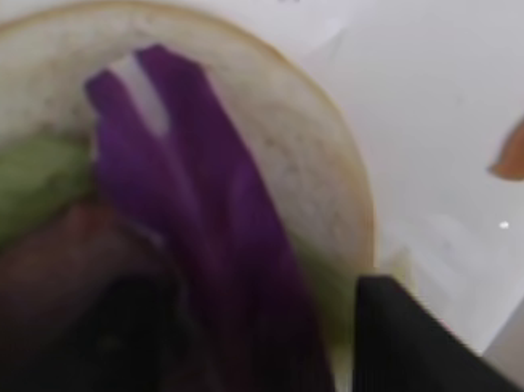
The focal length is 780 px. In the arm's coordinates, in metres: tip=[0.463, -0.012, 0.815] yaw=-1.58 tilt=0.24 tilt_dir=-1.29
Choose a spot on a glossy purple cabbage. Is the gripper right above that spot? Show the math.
Glossy purple cabbage: at (215, 336)
Where the gripper would land: (256, 334)
Gap right in the image ≈ -0.008 m
Gap up in the image ≈ 0.006 m
Image right, in the arm's axes = (cos(yaw), sin(yaw)) = (cos(-1.58), sin(-1.58)) = (-0.009, -1.000)
Image up, in the arm's axes = (-sin(yaw), cos(yaw)) = (1.000, -0.009)
Move = gap right × image right + gap up × image up = -0.008 × (-0.009, -1.000) + 0.006 × (1.000, -0.009) = (0.006, 0.008) m
New position = tip + move = (0.463, -0.012) + (0.006, 0.008) = (0.469, -0.004) m
Length of the move = √(0.006² + 0.008²) = 0.010 m
Lined up (within 0.02 m)? 0.010 < 0.02, so yes
